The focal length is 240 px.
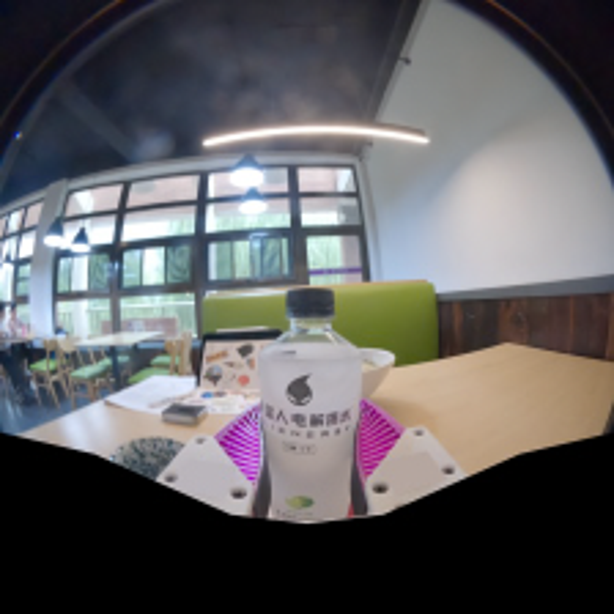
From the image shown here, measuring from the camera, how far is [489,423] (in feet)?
0.85

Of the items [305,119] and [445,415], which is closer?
[445,415]

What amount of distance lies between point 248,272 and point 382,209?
1.87 metres

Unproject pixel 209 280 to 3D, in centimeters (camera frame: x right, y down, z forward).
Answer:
(-129.5, -32.4, 294.8)

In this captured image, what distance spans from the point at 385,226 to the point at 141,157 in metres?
3.65

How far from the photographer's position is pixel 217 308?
1243 millimetres

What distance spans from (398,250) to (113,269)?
12.076 ft

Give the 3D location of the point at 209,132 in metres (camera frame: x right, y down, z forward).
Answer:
(-1.318, -2.304, 2.347)

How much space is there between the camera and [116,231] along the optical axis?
8.124 ft

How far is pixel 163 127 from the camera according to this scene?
194.5cm

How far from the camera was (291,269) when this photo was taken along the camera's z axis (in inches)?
123.52

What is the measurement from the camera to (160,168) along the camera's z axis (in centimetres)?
252.2

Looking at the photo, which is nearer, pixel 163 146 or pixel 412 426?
pixel 412 426

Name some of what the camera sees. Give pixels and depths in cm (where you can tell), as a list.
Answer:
- long ceiling light strip [316, 130]: 94.0 cm
- pale wooden table [508, 385]
- clear plastic water bottle [311, 412]

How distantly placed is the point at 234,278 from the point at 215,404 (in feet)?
8.86

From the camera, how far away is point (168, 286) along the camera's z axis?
2.82m

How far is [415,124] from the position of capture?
1.41 meters

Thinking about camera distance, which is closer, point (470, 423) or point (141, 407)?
point (470, 423)
